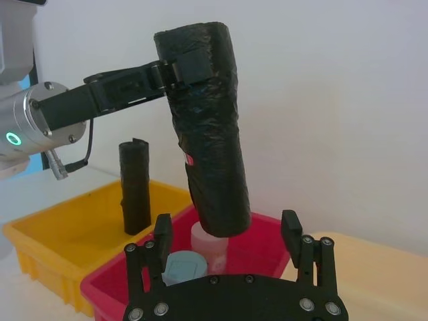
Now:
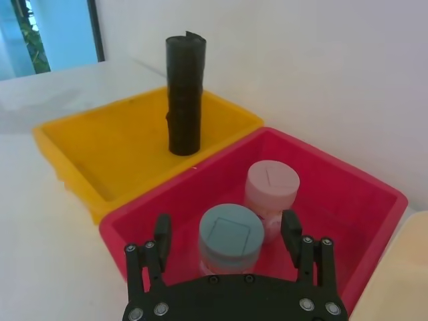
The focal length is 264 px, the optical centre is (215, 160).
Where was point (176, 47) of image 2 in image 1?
[127, 150]
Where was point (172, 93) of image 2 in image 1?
[126, 183]
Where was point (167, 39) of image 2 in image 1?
[120, 145]
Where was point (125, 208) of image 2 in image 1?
[99, 270]
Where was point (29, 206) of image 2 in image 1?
out of view
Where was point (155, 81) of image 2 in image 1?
[104, 178]
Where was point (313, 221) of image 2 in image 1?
[248, 264]
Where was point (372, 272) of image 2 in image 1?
[282, 275]
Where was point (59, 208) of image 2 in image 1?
[26, 297]
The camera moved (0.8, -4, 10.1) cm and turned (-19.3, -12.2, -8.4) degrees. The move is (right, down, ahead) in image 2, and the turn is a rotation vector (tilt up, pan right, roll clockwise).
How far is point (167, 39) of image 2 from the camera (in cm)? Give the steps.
Match in image 1: (120, 145)
Lens distortion: small
With the camera's turn undone = (120, 145) rotated by (19.3, 12.2, 8.4) degrees = (185, 43)
Parallax in x = 185 - 167 = 18 px
Pixels from centre = 185 - 215 = -30 px
Depth = (focal length * move right - pixels from centre * move ahead) / parallax = (264 * 0.8 - (-30) * 10.1) / 18 = (211.2 - (-303)) / 18 = 514.2 / 18 = 28.6 cm
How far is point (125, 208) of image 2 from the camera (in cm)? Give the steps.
Match in image 1: (99, 270)
Lens distortion: small
With the camera's turn undone = (99, 270) rotated by (19.3, 12.2, 8.4) degrees = (160, 160)
Parallax in y = 160 - 208 = -48 px
Pixels from centre = 160 - 160 = 0 px
Depth = (focal length * move down - pixels from centre * move ahead) / parallax = (264 * (-4) - 0 * 10.1) / (-48) = (-1056 - 0) / (-48) = -1056 / (-48) = 22.0 cm
